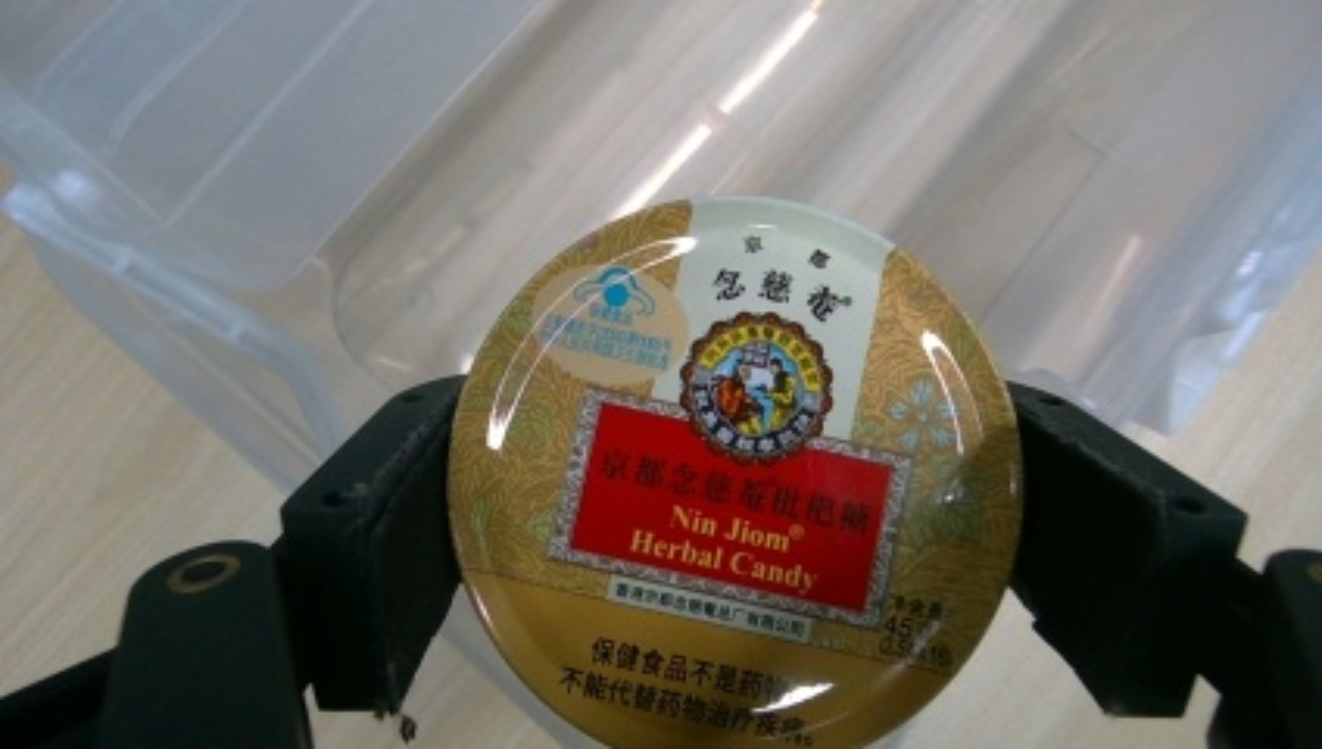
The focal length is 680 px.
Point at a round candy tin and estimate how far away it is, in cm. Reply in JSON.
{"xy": [737, 444], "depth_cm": 7.9}
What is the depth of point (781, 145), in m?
0.228
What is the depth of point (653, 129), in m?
0.228
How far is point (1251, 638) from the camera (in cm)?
6.3
